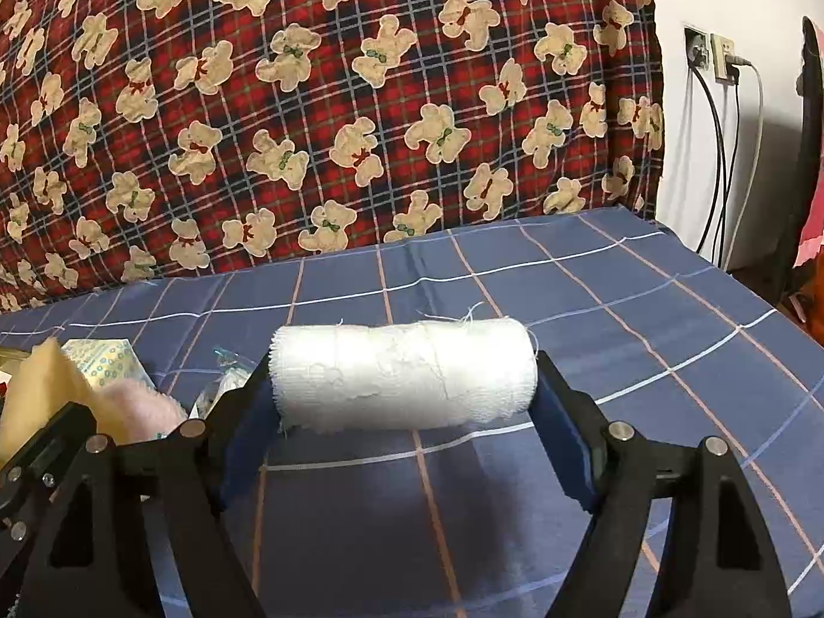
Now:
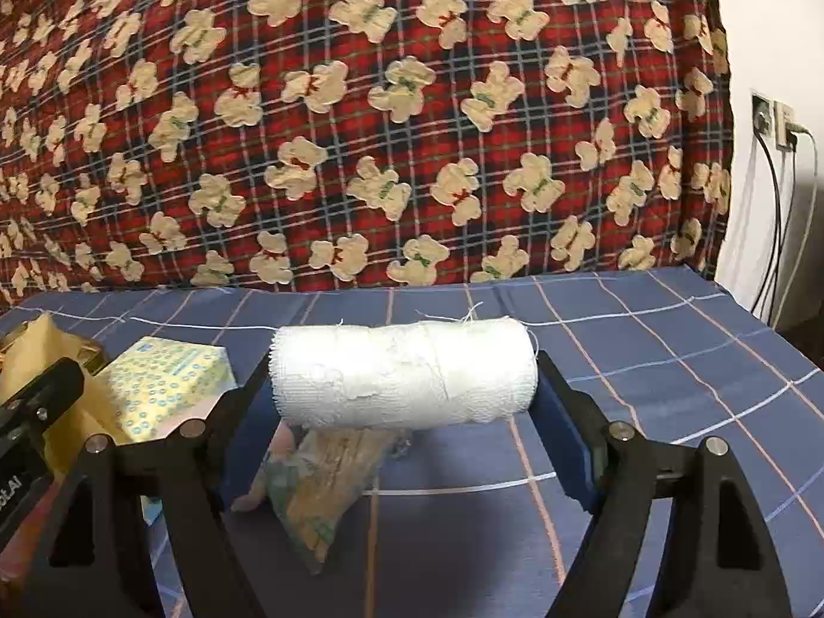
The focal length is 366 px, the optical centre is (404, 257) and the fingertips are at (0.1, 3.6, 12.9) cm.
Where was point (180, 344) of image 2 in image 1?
[94, 342]
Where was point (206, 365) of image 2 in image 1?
[112, 358]
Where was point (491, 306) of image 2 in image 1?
[399, 265]
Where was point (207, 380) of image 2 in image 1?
[114, 372]
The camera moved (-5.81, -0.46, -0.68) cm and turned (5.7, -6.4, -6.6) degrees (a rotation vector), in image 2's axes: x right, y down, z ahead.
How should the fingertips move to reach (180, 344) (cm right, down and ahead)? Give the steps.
In image 1: (94, 342)
Lens distortion: too large to triangulate
Depth by eye ≈ 22.3 cm
Right of the camera ≈ -16.2 cm
Down from the camera ≈ 6.3 cm
Offset = (right, down, depth) - fingertips = (-16.2, 6.3, 22.3) - (0.1, 3.6, 12.9) = (-16.3, 2.7, 9.4) cm
Would closing now pinch that exact spot? no
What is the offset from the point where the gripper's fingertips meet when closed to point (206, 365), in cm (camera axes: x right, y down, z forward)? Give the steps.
In image 1: (112, 358)
Lens distortion: too large to triangulate
Depth by eye ≈ 20.5 cm
Right of the camera ≈ -12.9 cm
Down from the camera ≈ 7.0 cm
Offset = (right, down, depth) - fingertips = (-12.9, 7.0, 20.5) - (0.1, 3.6, 12.9) = (-13.0, 3.4, 7.6) cm
Would closing now pinch that exact spot? no
